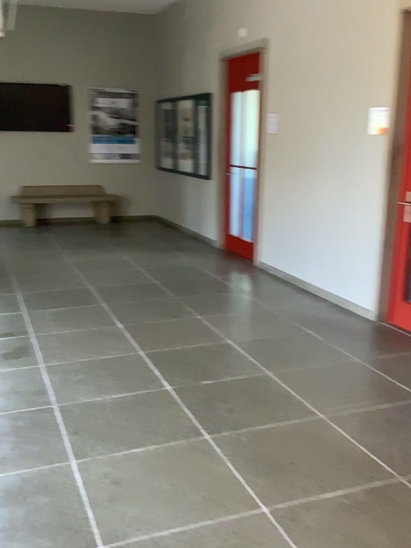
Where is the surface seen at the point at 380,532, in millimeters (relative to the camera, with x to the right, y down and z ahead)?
(687, 1017, 2422)

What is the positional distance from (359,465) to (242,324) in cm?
215

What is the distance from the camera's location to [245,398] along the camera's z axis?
3677 millimetres

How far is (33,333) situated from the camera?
474 centimetres

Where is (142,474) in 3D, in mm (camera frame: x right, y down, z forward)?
(-287, 915, 2832)

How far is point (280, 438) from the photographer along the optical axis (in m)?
3.18

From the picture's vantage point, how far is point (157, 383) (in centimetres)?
388

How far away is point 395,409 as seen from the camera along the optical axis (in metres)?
3.53

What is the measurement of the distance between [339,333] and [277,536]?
2.58m

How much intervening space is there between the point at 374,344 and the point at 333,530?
2.31m

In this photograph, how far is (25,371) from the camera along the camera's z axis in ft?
13.2

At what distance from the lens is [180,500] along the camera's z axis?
2.63m

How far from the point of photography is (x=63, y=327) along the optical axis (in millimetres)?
4879

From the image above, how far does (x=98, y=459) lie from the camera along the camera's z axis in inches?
116

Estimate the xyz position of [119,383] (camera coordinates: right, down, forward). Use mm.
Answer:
(-536, 679, 3869)
